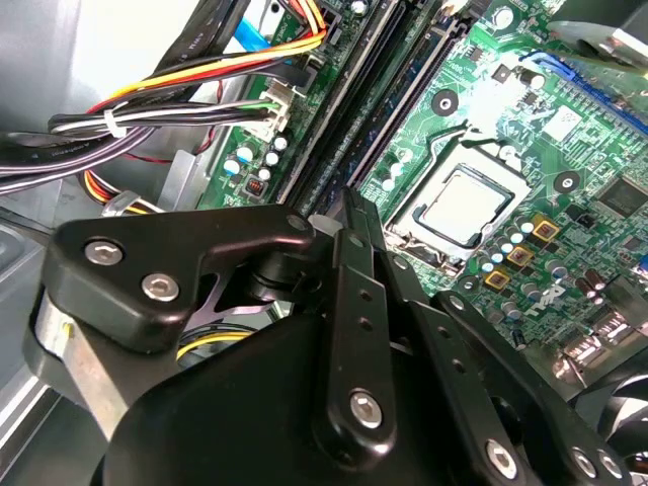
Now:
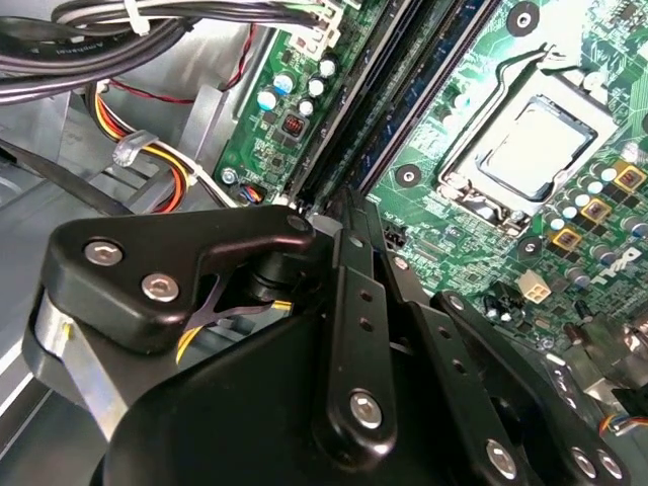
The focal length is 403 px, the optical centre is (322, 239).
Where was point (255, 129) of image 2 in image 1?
[224, 187]
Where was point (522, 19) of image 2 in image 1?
[444, 103]
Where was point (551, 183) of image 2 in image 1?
[479, 234]
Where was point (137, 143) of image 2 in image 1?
[121, 205]
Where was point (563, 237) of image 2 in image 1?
[494, 278]
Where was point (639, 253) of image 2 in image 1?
[563, 290]
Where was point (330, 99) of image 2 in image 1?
[286, 165]
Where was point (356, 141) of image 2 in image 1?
[311, 197]
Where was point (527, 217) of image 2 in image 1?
[461, 260]
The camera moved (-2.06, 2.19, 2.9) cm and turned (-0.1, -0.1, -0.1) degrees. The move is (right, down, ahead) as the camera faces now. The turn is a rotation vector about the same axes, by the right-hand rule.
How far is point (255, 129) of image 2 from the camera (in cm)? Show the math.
In image 1: (224, 187)
Lens distortion: small
Corrected for the turn = (224, 187) rotated by (0.1, 0.1, 0.1) degrees = (225, 186)
Disparity in y = 186 − 129 = 57 px
Pixels from centre = 186 − 239 = -53 px
Depth = (focal length × move down − pixels from centre × move ahead) ÷ disparity = (403 × 2.19 − (-53) × 2.9) ÷ 57 = (882.57 − (-153.7)) ÷ 57 = 1036.27 ÷ 57 = 18.2 cm
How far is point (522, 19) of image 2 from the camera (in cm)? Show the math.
In image 1: (444, 103)
Lens distortion: small
Corrected for the turn = (444, 103) rotated by (0.1, 0.1, 0.1) degrees = (445, 102)
Disparity in y = 102 − 19 = 83 px
Pixels from centre = 102 − 239 = -137 px
Depth = (focal length × move down − pixels from centre × move ahead) ÷ disparity = (403 × 2.19 − (-137) × 2.9) ÷ 83 = (882.57 − (-397.3)) ÷ 83 = 1279.87 ÷ 83 = 15.4 cm
